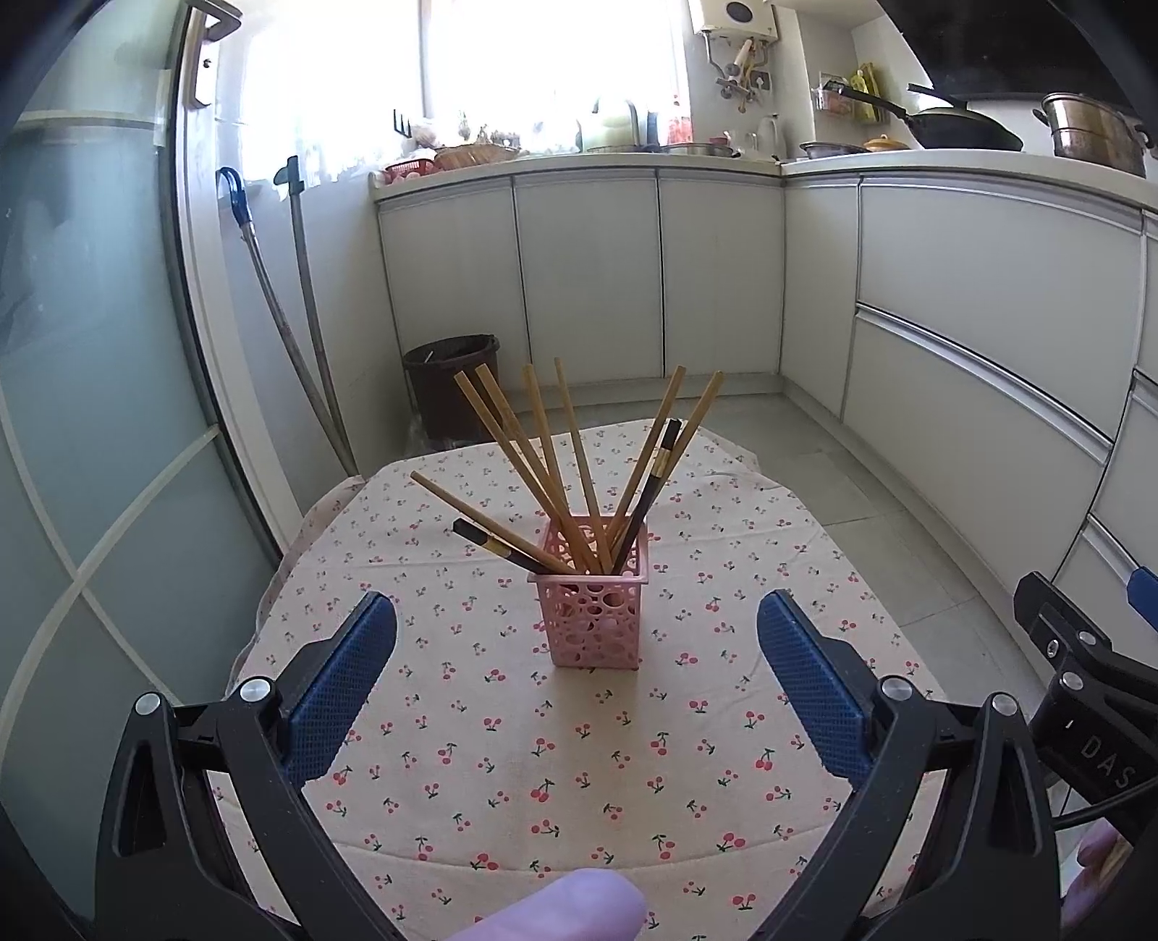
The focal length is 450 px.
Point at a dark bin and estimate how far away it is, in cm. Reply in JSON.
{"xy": [452, 423], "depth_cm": 107.8}
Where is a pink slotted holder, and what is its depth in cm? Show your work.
Position in the image: (588, 612)
Opposite edges: (538, 596), (641, 596)
Apparent size = 641 - 538 = 103 px
Real size ≈ 6.8 cm
Depth = focal length × real size / apparent size = 450 × 6.8 / 103 = 29.7 cm
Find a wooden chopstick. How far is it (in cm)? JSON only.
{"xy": [512, 537], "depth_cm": 25.4}
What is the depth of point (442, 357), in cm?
117.3
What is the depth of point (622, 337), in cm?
127.1
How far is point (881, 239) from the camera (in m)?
0.701
